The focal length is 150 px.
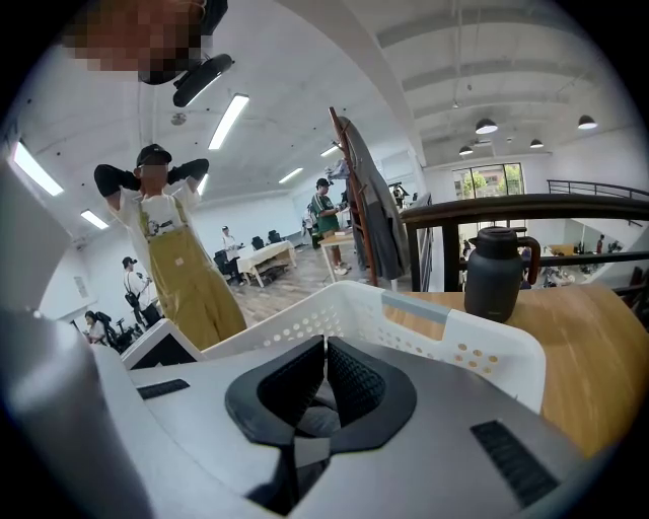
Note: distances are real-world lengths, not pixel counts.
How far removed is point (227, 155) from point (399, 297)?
15.631 ft

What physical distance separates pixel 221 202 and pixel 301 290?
13.437ft

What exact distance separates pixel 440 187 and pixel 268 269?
6.853 meters

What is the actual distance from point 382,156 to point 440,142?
2674 millimetres

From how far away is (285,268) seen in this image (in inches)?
159.05

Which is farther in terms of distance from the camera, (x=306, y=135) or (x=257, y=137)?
(x=306, y=135)

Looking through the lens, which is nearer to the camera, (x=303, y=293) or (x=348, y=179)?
(x=348, y=179)

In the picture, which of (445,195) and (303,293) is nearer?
(303,293)

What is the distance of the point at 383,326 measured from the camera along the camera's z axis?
18.2 cm

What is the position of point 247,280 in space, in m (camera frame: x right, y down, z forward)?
(-1.858, 0.459, 3.423)

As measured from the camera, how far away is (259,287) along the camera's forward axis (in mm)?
3195

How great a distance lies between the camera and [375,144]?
3.820 meters

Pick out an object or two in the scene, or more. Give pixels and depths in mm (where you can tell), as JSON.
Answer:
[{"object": "black jug", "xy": [498, 273]}, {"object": "coat rack", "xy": [359, 200], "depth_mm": 823}]

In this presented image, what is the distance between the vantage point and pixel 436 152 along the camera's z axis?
4.199m

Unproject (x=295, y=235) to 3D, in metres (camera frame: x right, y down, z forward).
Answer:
(-1.142, -0.980, 5.749)

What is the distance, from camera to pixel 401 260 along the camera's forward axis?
0.882m

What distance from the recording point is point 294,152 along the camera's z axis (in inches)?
169.57

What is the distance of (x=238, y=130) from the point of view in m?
2.401
